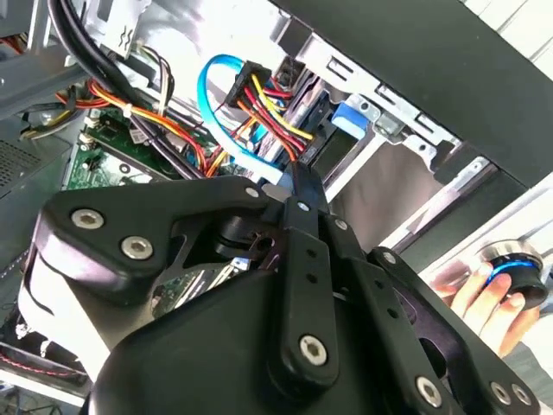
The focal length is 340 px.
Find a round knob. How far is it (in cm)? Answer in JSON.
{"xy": [510, 268], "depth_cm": 36.7}
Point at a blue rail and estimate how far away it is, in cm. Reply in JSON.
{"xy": [350, 117], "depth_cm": 15.9}
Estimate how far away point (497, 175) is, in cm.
15.3
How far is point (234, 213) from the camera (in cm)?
11.0
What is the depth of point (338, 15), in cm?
12.4
